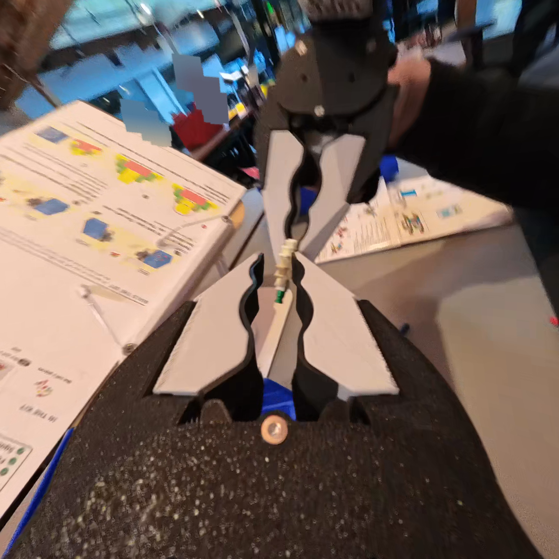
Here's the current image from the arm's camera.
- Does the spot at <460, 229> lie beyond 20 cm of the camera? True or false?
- True.
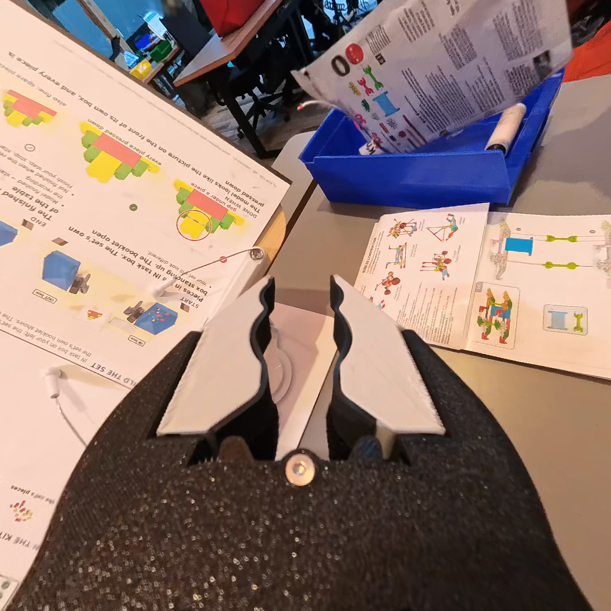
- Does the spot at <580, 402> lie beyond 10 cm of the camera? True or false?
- True.
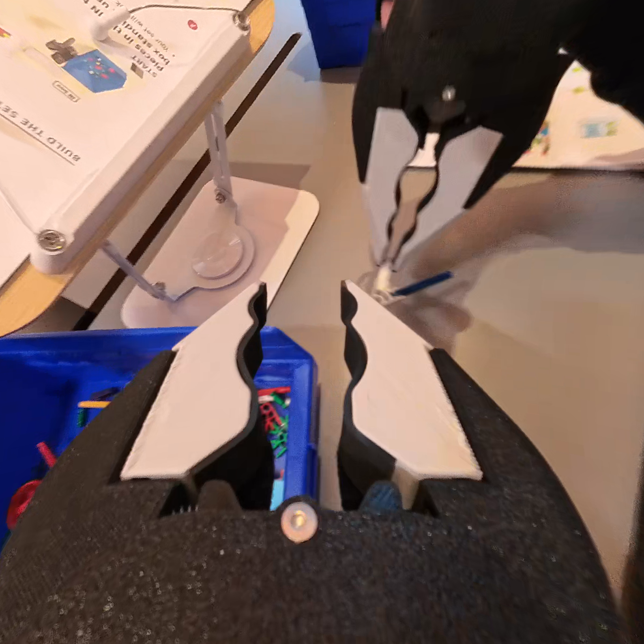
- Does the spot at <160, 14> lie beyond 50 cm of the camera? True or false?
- False.
